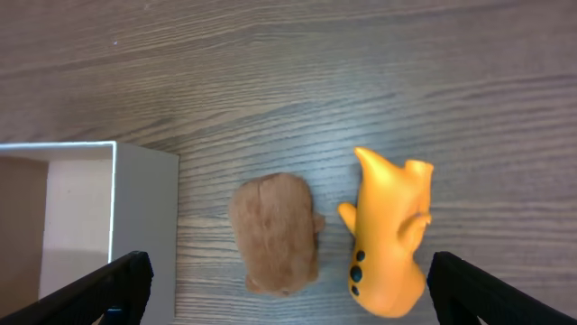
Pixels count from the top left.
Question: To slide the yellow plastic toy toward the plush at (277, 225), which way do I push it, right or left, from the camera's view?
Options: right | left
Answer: left

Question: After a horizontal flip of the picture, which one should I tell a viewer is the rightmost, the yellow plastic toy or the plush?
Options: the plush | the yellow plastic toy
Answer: the plush

